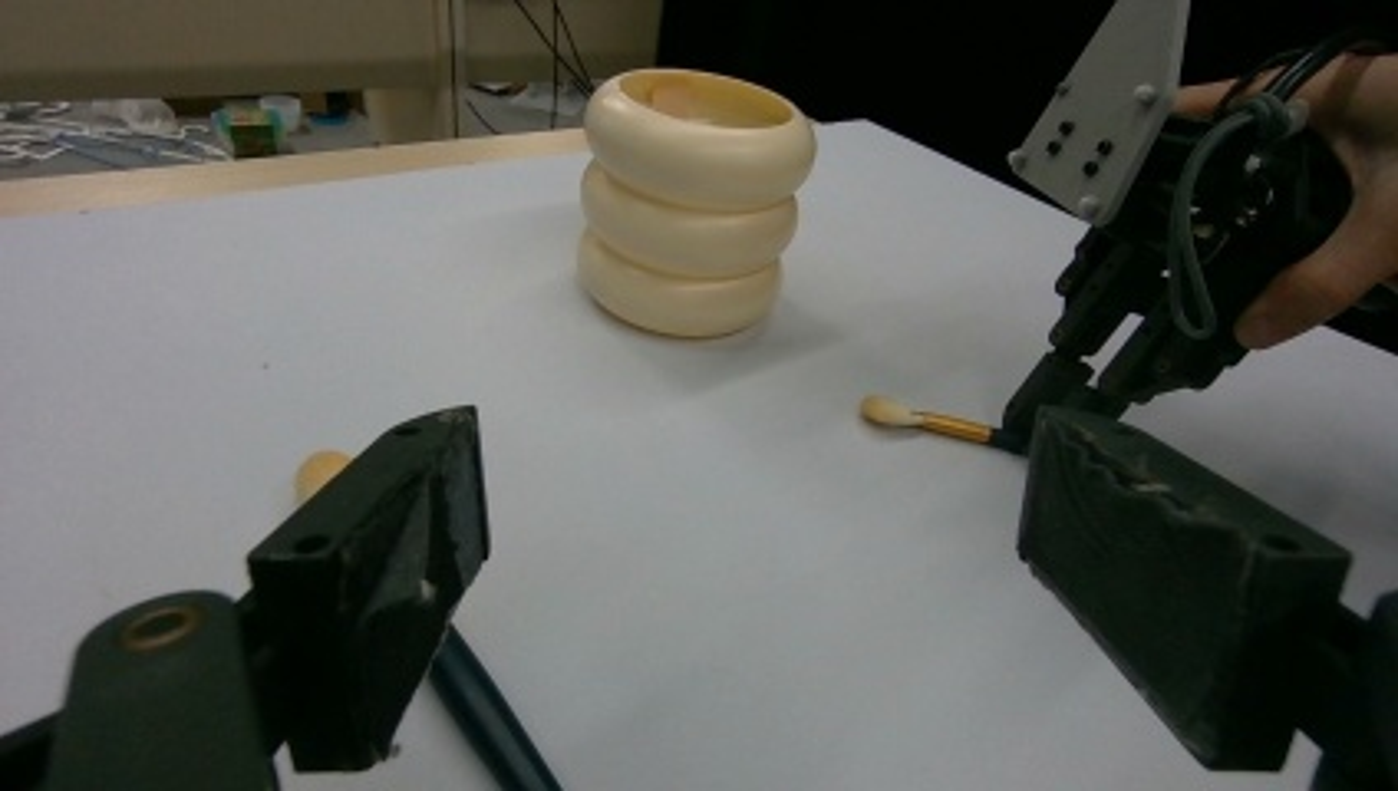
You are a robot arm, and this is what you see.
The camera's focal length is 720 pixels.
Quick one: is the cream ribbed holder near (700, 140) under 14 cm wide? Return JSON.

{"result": true}

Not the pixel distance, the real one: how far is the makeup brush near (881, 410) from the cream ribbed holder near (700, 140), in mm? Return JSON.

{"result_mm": 136}

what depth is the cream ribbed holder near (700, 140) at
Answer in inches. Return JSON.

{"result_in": 11.0}

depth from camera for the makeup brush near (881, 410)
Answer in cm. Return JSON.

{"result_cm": 31.0}

